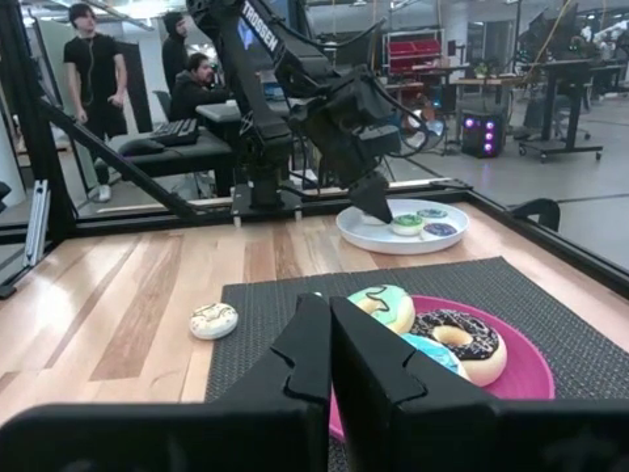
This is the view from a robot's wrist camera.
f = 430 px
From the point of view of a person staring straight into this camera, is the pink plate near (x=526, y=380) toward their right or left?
Left
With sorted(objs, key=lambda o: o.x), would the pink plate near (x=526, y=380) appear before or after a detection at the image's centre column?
After
